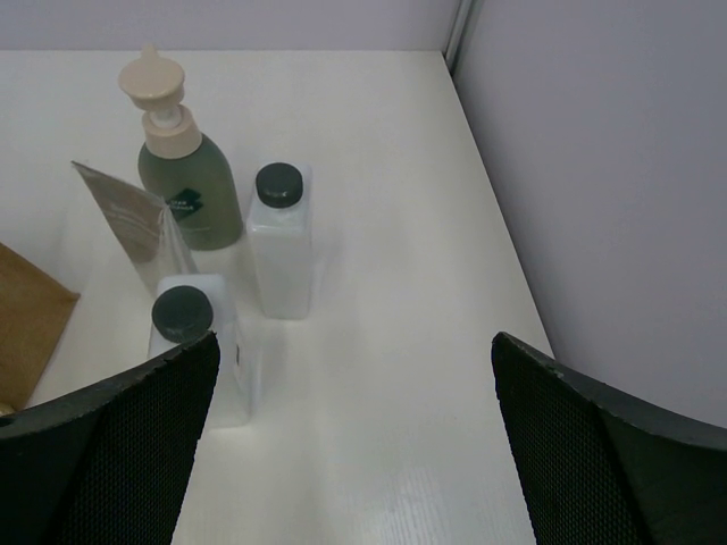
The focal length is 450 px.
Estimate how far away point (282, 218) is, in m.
0.338
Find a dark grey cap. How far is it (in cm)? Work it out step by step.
Pixel: (278, 182)
Opposite edges: (256, 185), (302, 185)
Span in the image = 302 - 256 = 46 px
Real span: about 3.5 cm
Distance from the camera = focal length * real span / span in the image = 450 * 3.5 / 46 = 34.2 cm
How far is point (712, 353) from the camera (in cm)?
33.7
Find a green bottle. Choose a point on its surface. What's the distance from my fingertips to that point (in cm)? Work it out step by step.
Where the fingertips would meet: at (352, 336), depth: about 14.9 cm
Green bottle: at (183, 167), depth: about 39.4 cm
Forward = object depth - fingertip depth = 39.4 - 14.9 = 24.5 cm
Right of the fingertips: about -15.6 cm
Down from the fingertips: about -11.7 cm
Distance = sqrt(forward^2 + right^2 + down^2) = sqrt(24.5^2 + (-15.6)^2 + (-11.7)^2) = 31.3 cm
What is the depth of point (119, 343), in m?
0.441
